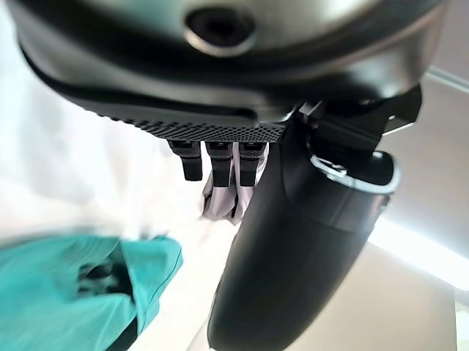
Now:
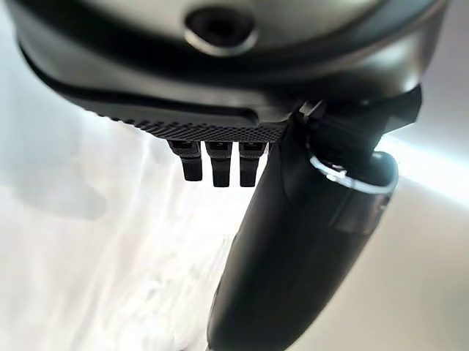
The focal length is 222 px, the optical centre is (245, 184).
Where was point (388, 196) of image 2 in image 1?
on the gripper
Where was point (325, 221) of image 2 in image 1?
on the gripper
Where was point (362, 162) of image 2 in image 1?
on the gripper
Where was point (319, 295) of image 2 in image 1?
on the gripper
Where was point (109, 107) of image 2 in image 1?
on the gripper
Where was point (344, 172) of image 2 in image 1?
on the gripper
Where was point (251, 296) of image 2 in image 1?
on the gripper
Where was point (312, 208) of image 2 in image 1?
on the gripper
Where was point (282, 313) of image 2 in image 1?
on the gripper
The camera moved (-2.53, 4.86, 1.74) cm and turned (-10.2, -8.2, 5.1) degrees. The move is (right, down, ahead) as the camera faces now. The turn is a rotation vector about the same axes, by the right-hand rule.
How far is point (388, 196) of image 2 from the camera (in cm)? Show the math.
Same point in image 1: it moves with the camera, so can't triangulate
Depth by eye ≈ 6.1 cm
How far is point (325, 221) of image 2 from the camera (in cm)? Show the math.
Same point in image 1: it moves with the camera, so can't triangulate
Depth by eye ≈ 6.1 cm
